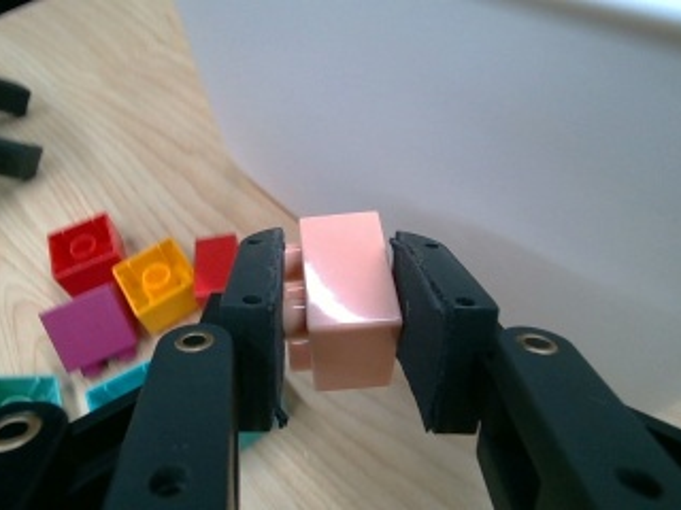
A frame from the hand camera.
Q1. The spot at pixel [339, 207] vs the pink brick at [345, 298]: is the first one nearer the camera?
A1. no

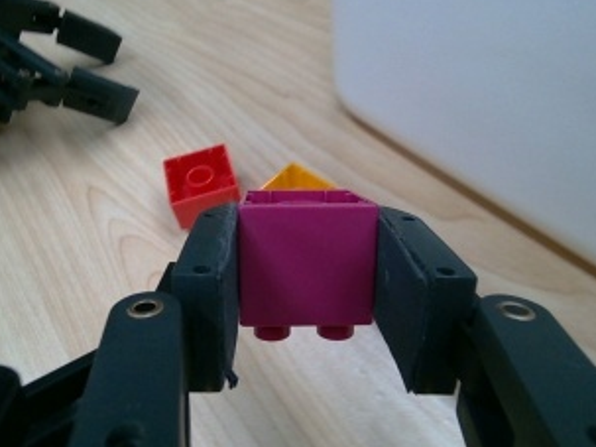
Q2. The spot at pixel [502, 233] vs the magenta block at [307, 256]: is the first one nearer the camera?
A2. no

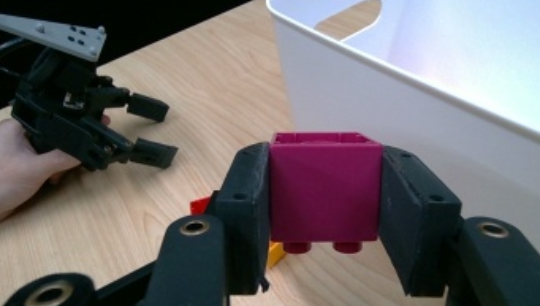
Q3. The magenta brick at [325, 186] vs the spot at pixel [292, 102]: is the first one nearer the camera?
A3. yes

